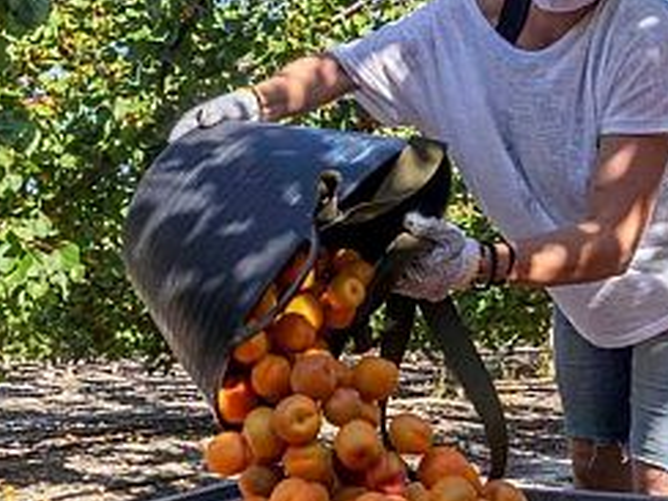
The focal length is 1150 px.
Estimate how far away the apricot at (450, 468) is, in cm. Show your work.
Opposite edges: (415, 473), (477, 473)
Real span ≈ 8.4 cm
Span in the image = 477 - 415 = 62 px
Distance from the camera = focal length * real span / span in the image = 1150 * 8.4 / 62 = 155.8 cm
